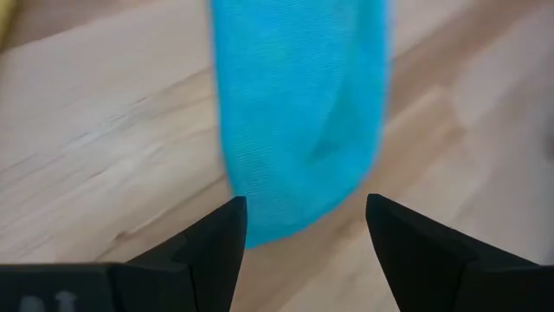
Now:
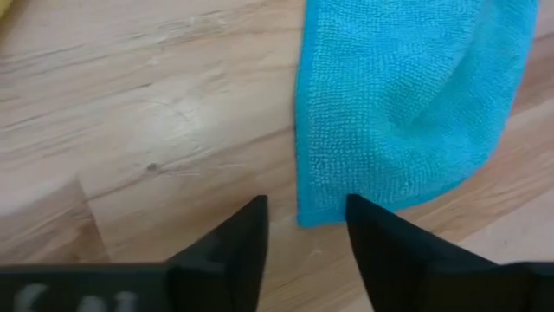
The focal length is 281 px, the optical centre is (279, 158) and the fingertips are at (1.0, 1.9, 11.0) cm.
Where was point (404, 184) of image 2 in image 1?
[314, 197]
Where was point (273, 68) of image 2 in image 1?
[199, 132]
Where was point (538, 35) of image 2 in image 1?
[400, 52]
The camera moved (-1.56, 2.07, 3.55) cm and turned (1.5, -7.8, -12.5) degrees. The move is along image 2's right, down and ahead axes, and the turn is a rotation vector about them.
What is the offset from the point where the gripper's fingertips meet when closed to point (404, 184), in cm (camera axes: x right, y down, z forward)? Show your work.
In image 1: (314, 197)
Lens distortion: small
With the camera's turn undone = (314, 197) rotated by (-1.5, 7.8, 12.5) degrees = (343, 217)
Shift in x = 343 - 404 = -61 px
Pixels from centre = 343 - 279 = 64 px
Depth = (focal length × move right - pixels from centre × move ahead) / shift = (281 × (-1.56) - 64 × 3.55) / (-61) = (-438.36 - 227.2) / (-61) = -665.56 / (-61) = 10.9 cm
Right of the camera = (x - centre x) × depth / focal length = (404 - 279) × 10.9 / 281 = 4.8 cm
Down from the camera = (y - centre y) × depth / focal length = (184 - 158) × 10.9 / 281 = 1.0 cm
Offset = (right, down, depth) - fingertips = (4.8, 1.0, 10.9) - (1.0, 1.9, 11.0) = (3.8, -0.9, -0.1) cm
Is that point where the fingertips would close? maybe
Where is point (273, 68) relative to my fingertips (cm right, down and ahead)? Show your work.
In image 1: (199, 132)
Lens distortion: small
With the camera's turn undone = (199, 132) rotated by (-1.5, 7.8, 12.5) degrees = (245, 128)
Shift in y = 128 - 68 = 60 px
Pixels from centre = 128 - 158 = -30 px
Depth = (focal length × move down - pixels from centre × move ahead) / shift = (281 × 2.07 - (-30) × 3.55) / 60 = (581.67 - (-106.5)) / 60 = 688.17 / 60 = 11.5 cm
Right of the camera = (x - centre x) × depth / focal length = (273 - 279) × 11.5 / 281 = -0.2 cm
Down from the camera = (y - centre y) × depth / focal length = (68 - 158) × 11.5 / 281 = -3.7 cm
Offset = (right, down, depth) - fingertips = (-0.2, -3.7, 11.5) - (1.0, 1.9, 11.0) = (-1.2, -5.6, 0.5) cm
Is that point where the fingertips would close? no
